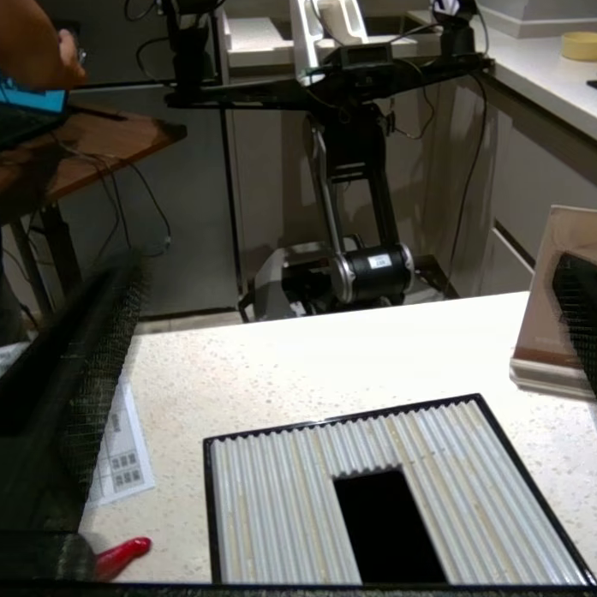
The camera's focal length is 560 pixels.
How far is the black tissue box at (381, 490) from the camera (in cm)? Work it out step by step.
Real size ≈ 13.2 cm
Edge pixels: (206, 490), (537, 490)
Size in pixels = 537 - 206 = 331 px
Depth = focal length · real size / size in pixels = 560 · 13.2 / 331 = 22.3 cm
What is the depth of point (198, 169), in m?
1.796
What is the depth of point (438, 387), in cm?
46.8
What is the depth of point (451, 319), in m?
0.543
